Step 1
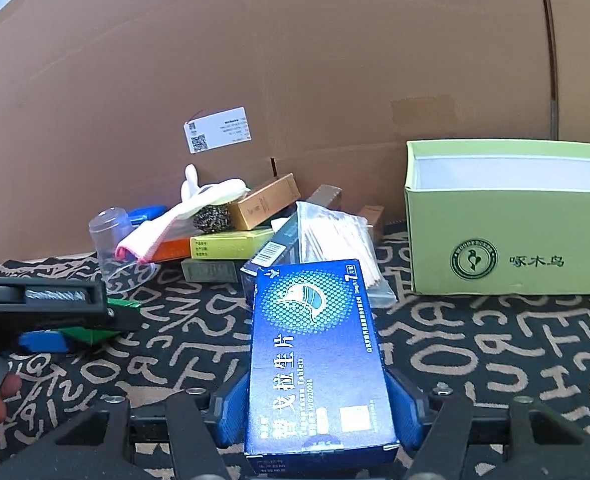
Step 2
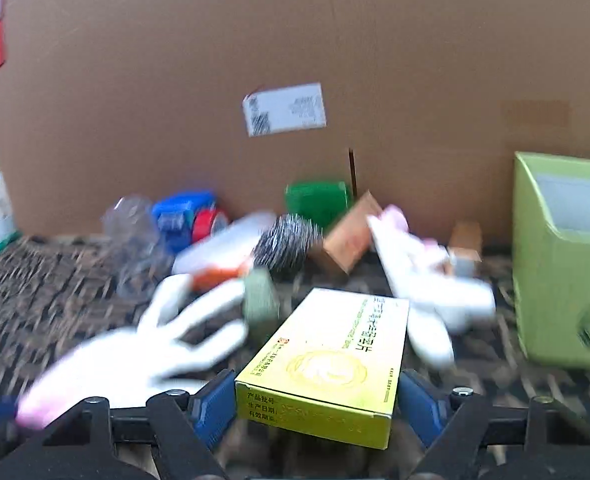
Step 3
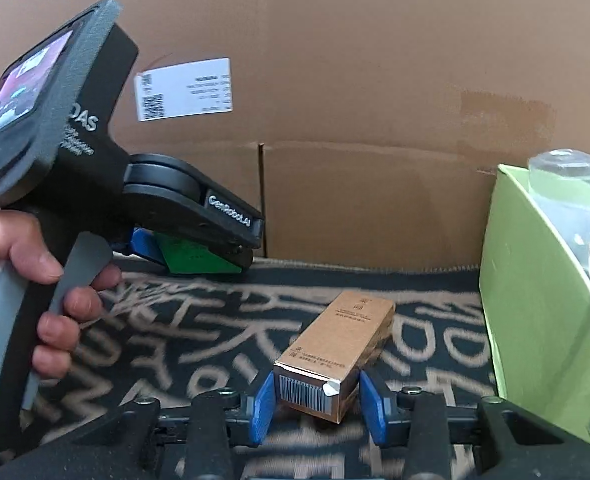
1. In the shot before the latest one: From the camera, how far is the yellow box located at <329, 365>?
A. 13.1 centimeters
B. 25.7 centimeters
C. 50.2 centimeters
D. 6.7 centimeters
A
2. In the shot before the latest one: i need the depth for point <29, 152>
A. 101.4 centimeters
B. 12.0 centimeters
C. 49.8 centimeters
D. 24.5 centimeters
C
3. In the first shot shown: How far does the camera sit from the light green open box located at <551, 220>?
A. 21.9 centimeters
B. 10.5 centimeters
A
